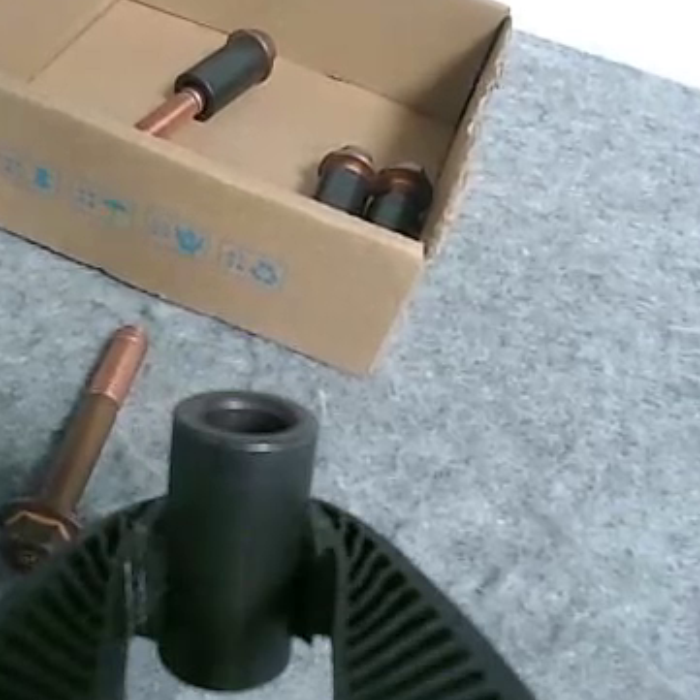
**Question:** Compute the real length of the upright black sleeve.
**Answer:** 4.1 centimeters

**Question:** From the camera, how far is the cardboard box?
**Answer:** 23.6 centimeters

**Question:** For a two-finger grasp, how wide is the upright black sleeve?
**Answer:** 2.0 centimeters

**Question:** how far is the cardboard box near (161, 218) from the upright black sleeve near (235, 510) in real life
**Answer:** 14.0 centimeters

